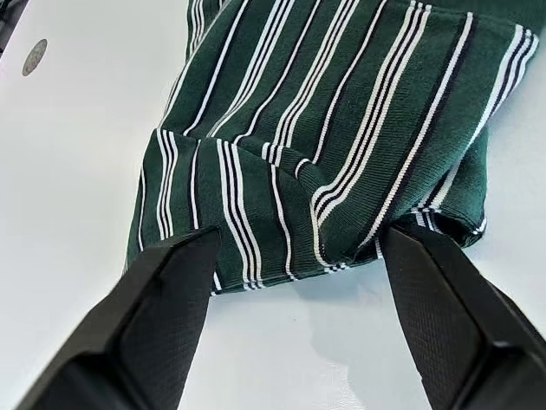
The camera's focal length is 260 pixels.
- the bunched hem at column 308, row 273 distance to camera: 0.11 metres
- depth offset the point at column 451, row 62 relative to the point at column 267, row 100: -0.05 metres
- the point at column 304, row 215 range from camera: 0.12 metres
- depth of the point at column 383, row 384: 0.11 metres
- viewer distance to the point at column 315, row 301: 0.13 metres
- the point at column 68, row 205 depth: 0.25 metres
